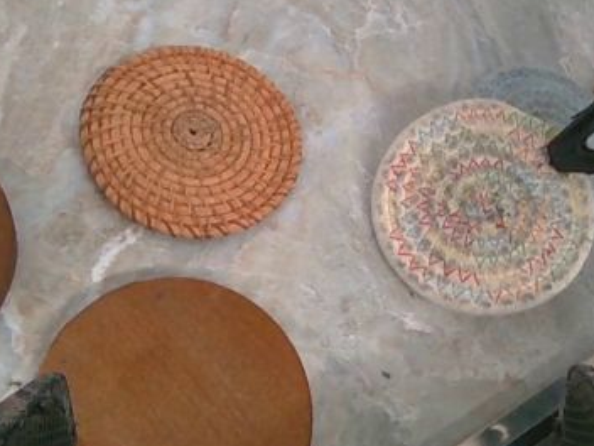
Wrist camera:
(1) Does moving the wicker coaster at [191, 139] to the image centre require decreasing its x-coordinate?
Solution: no
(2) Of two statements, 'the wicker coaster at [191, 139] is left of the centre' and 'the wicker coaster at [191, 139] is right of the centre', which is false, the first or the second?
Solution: the second
